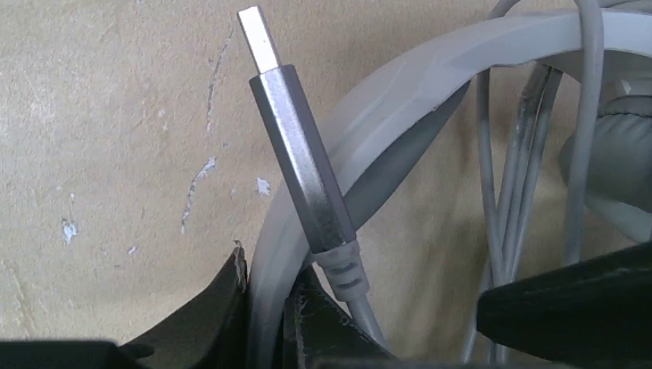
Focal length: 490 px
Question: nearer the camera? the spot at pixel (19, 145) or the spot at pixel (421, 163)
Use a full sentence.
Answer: Of the spot at pixel (19, 145) and the spot at pixel (421, 163), the camera is closer to the spot at pixel (19, 145).

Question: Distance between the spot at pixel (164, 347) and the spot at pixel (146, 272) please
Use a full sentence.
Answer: The spot at pixel (164, 347) and the spot at pixel (146, 272) sit about 111 mm from each other.

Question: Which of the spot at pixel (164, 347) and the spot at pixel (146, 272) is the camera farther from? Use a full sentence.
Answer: Comparing the spot at pixel (164, 347) with the spot at pixel (146, 272), the object at greater depth is the spot at pixel (146, 272).

